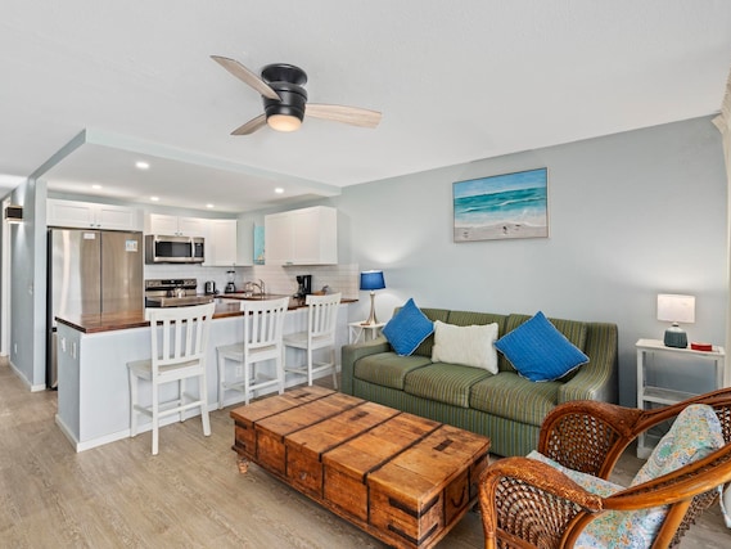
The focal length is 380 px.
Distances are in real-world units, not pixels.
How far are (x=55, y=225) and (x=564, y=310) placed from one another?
18.5 ft

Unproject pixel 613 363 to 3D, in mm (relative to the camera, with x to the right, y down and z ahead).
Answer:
(1843, 658, 2804)

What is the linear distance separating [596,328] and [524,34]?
224cm

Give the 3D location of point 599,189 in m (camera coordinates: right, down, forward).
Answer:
(1.96, -0.71, 3.17)

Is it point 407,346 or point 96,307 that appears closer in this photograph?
point 407,346

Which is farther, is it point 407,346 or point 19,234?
point 19,234

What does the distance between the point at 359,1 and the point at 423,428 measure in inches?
84.1

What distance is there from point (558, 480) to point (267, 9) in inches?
82.3

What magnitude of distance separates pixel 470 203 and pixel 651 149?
151 centimetres

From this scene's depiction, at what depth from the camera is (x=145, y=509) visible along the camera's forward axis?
7.02ft

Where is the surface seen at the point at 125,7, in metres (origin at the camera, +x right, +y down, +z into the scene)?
(-0.98, -1.09, 1.57)

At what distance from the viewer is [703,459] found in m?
1.07

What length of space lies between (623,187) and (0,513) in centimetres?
467

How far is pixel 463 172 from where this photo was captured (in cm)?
396

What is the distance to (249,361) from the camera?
11.4 ft

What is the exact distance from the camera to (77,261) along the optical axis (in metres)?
4.44

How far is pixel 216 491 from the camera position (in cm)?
230

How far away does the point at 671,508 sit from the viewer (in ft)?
3.63

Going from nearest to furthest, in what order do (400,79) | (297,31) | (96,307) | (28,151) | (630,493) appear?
1. (630,493)
2. (297,31)
3. (400,79)
4. (28,151)
5. (96,307)

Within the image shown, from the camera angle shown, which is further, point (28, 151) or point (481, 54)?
point (28, 151)

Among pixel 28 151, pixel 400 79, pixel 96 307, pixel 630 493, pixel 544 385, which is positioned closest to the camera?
pixel 630 493

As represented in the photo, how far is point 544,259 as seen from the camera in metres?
3.46

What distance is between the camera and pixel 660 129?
2.89 m
